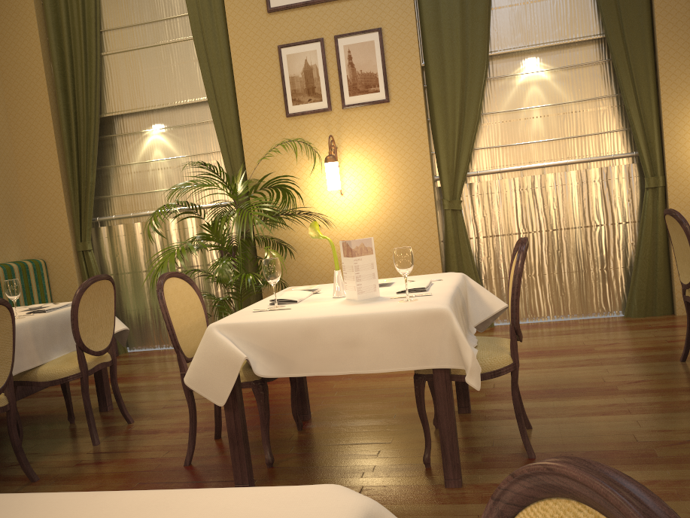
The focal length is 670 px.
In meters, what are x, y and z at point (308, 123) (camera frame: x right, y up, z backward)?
(-0.32, 1.19, -5.85)

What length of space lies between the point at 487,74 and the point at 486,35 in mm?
352

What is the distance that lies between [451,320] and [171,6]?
484 cm

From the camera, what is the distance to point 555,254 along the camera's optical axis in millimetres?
5666

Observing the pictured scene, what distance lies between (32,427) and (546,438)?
3223mm

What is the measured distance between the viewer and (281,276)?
19.9 ft

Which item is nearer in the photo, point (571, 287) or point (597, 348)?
point (597, 348)

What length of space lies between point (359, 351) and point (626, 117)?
392 cm

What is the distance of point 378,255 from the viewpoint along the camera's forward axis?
5833 millimetres

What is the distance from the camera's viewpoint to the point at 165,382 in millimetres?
5153

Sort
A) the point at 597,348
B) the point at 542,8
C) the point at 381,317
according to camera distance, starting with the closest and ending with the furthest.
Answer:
the point at 381,317 → the point at 597,348 → the point at 542,8

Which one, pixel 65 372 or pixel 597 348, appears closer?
pixel 65 372

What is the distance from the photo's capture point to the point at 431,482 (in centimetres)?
278

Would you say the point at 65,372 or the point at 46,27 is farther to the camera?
the point at 46,27

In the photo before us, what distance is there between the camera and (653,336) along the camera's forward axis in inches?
188

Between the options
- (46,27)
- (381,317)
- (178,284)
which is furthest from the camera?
(46,27)

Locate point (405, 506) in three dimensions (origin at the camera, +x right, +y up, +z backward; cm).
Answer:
(23, -96, -259)

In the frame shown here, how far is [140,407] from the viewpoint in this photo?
14.8 ft

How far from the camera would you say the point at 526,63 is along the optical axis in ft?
18.4

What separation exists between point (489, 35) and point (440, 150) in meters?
1.01

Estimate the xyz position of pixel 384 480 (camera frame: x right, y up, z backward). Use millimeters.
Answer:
(168, -951, -2851)

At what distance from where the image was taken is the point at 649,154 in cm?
530

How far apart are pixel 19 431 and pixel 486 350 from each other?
2716 mm
